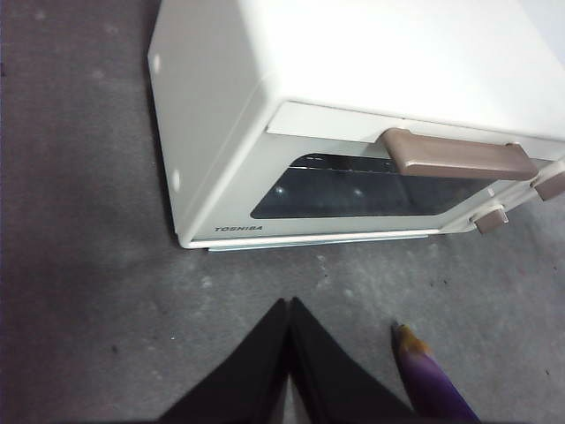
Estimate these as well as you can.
To aim at the oven at x=371, y=98, where should the TCP go, across and up or down?
Right 4.1 cm and up 5.4 cm.

What's the distance from my viewpoint to the oven at x=371, y=98?
20.7 cm.

